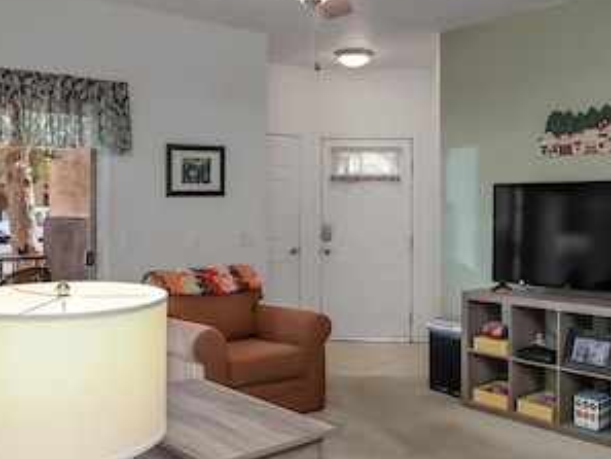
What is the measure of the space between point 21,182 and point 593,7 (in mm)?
3825

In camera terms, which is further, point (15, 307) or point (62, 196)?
point (62, 196)

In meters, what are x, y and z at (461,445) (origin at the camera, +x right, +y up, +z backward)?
(0.86, -1.18, -3.76)

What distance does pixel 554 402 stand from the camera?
160 inches

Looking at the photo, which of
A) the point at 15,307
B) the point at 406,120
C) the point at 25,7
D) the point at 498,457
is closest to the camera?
the point at 15,307

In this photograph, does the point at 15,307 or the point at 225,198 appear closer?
the point at 15,307

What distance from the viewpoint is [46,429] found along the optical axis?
110cm

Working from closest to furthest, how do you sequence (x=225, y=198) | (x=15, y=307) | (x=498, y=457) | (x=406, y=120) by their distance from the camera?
(x=15, y=307) < (x=498, y=457) < (x=225, y=198) < (x=406, y=120)

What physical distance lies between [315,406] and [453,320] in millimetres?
1184

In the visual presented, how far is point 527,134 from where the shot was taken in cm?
459

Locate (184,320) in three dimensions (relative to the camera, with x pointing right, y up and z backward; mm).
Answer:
(-765, -573, -4454)

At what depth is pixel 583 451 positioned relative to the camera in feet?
12.0

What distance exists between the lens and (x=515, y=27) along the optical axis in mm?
4618

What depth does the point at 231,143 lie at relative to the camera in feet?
17.1

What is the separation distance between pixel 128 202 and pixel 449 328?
7.76 feet

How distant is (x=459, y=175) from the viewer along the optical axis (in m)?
5.06

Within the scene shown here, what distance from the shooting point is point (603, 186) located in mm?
3864

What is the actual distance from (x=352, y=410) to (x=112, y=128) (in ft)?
7.93

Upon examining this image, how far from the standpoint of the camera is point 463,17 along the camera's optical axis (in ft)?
15.4

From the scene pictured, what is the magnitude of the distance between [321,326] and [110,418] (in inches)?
130

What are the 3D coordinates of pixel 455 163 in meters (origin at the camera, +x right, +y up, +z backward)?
(1.13, 0.50, -5.07)

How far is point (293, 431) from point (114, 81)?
2.87 m

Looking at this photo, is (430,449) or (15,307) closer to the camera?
(15,307)
